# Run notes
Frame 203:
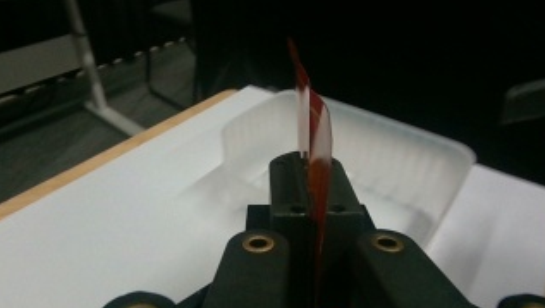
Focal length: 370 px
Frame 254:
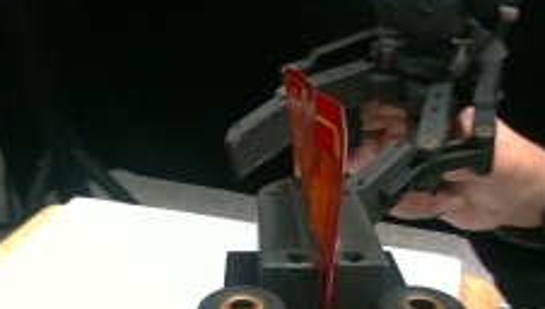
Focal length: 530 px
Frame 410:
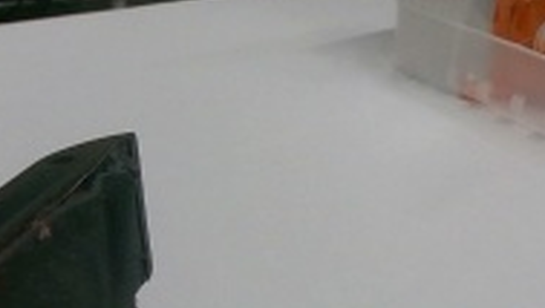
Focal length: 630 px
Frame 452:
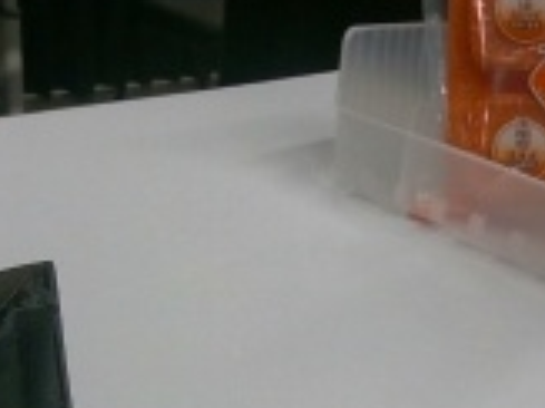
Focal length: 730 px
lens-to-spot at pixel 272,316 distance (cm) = 31
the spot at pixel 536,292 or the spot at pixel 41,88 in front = spot at pixel 536,292
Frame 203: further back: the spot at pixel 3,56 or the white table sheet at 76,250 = spot at pixel 3,56
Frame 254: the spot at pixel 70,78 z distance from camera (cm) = 157
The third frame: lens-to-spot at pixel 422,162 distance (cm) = 34
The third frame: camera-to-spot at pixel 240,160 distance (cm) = 32
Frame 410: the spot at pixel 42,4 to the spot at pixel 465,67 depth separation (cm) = 184
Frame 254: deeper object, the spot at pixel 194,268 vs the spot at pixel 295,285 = spot at pixel 194,268
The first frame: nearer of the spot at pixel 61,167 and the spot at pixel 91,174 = spot at pixel 91,174
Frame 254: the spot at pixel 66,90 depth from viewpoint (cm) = 158
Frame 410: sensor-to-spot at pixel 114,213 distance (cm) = 9
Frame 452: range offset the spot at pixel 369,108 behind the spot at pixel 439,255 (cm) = 8
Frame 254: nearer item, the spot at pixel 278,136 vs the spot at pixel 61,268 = spot at pixel 278,136
